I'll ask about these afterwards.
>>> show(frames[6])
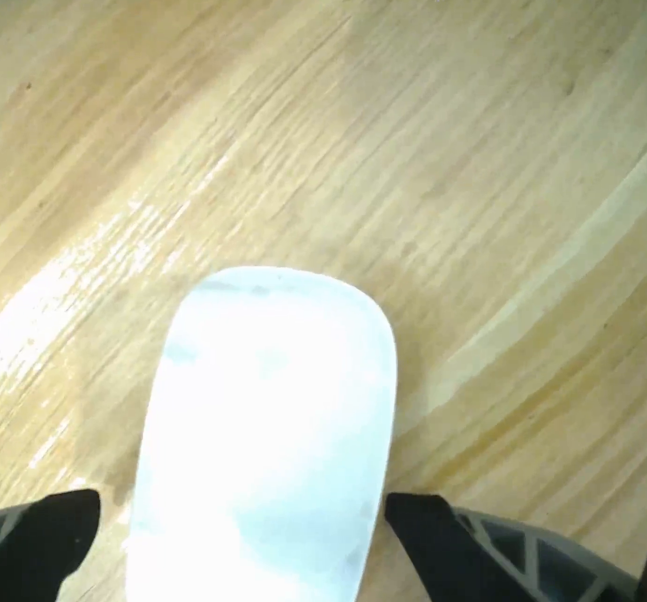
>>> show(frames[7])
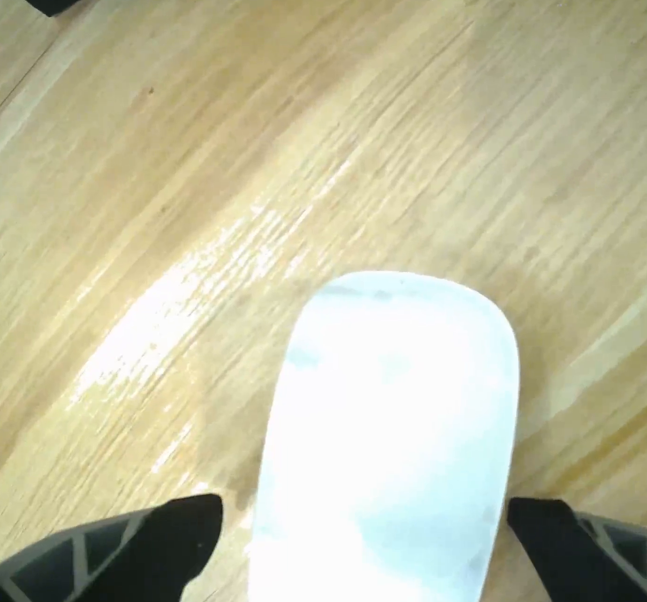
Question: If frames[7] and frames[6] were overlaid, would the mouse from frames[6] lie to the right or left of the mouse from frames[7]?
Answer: left

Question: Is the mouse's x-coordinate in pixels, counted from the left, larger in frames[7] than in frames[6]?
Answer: yes

